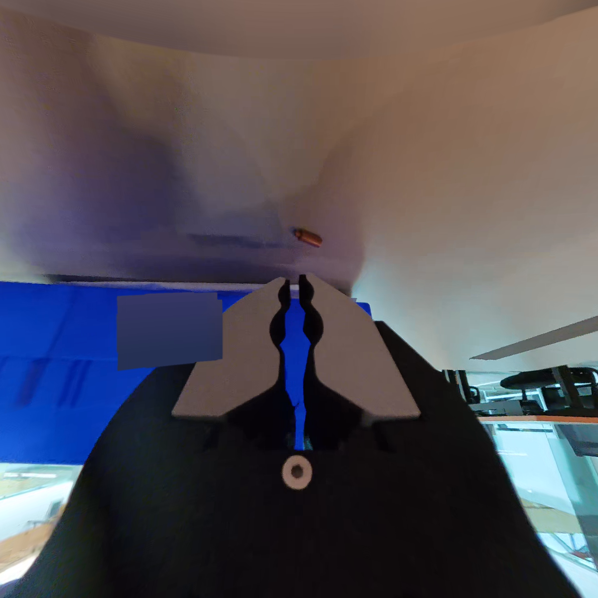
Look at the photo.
(1) Say the depth of the blue bin at [58, 356]. Answer in a sentence.
Solution: As far as I can tell, the blue bin at [58, 356] is 5.7 inches from the camera.
(2) From the camera, how far is pixel [291, 106]? Answer in a sentence.
Solution: Pixel [291, 106] lies at roughly 3.2 inches from the camera.
(3) Pixel [386, 266] — depth? Answer in a sentence.
Solution: From where the picture was taken, pixel [386, 266] is about 6.6 inches away.
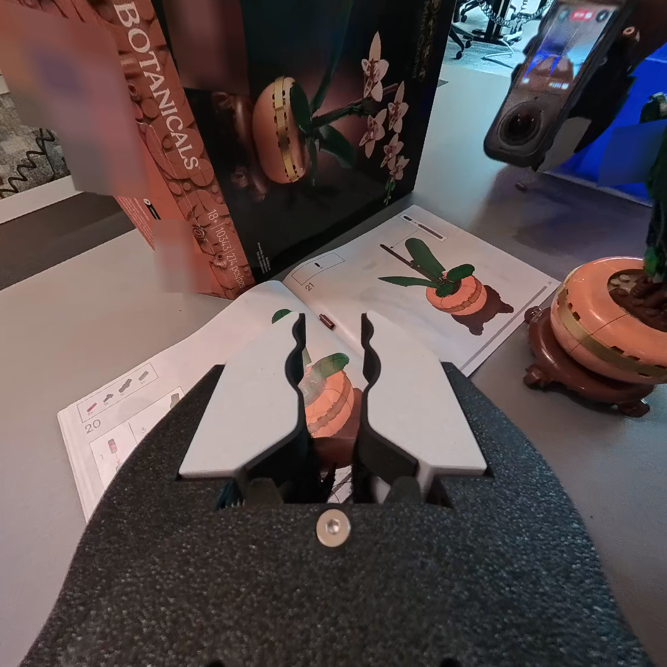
(4) Say the depth of the open instruction booklet at [364, 288]. Answer in a sentence.
Solution: As far as I can tell, the open instruction booklet at [364, 288] is 10.3 inches from the camera.
(5) From the camera, how far is the Lego set box at [288, 137]? Answer in a sentence.
Solution: The Lego set box at [288, 137] lies at roughly 7.8 inches from the camera.
(6) Pixel [582, 305] — depth? Answer in a sentence.
Solution: From where the picture was taken, pixel [582, 305] is about 6.3 inches away.
